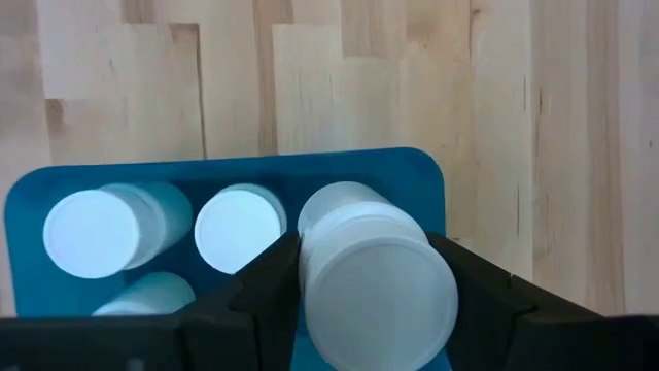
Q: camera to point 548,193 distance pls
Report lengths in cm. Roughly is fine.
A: Measured from the camera, point 548,193 is 24 cm away.
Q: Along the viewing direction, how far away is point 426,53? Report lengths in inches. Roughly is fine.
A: Point 426,53 sits 9 in from the camera.
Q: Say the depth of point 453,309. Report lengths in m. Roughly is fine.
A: The range from the camera to point 453,309 is 0.08 m.
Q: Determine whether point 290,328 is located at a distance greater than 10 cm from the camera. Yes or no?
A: no
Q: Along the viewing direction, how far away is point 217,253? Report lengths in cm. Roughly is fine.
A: The camera is separated from point 217,253 by 14 cm.
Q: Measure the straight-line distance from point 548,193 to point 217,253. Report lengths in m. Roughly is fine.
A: A straight line from point 548,193 to point 217,253 would be 0.23 m long.
